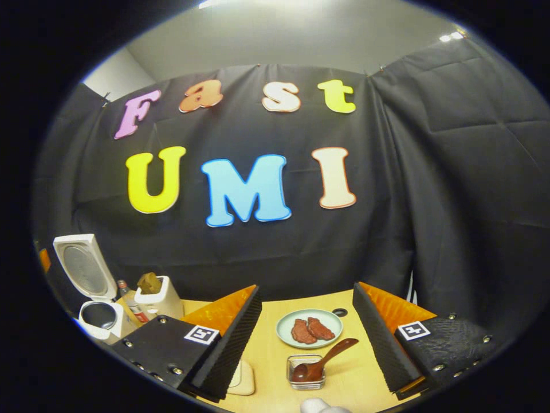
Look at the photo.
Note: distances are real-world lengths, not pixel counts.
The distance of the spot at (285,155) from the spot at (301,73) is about 63.1 cm.
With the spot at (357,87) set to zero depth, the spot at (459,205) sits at -38.5 cm.
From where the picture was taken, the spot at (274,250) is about 74.2 cm away.
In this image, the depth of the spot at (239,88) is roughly 74.4 cm.
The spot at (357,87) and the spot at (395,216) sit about 90.0 cm from each other.
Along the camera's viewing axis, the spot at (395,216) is 73.9 cm out.
